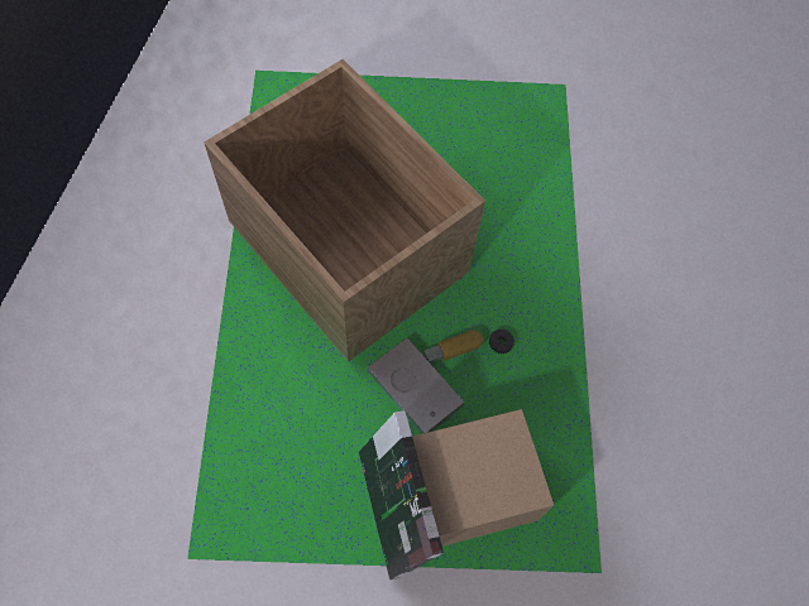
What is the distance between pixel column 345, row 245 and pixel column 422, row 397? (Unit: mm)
175 mm
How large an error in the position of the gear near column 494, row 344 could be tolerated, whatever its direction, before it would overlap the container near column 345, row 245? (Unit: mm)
64 mm
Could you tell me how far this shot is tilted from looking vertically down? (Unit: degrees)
25°
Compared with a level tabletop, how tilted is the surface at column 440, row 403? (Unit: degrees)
0°
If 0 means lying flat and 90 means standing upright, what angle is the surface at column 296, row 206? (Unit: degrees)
0°
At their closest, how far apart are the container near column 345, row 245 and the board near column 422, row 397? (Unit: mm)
19 mm
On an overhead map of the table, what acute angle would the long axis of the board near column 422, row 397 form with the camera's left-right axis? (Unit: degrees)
50°
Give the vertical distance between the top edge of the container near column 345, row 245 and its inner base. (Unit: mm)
124 mm
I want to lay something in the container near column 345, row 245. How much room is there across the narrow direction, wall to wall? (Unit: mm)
137 mm
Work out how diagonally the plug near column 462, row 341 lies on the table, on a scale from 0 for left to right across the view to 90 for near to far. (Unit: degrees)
22°
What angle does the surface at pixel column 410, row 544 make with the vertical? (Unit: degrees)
18°
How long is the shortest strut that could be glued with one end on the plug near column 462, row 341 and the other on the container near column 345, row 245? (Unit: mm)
39 mm
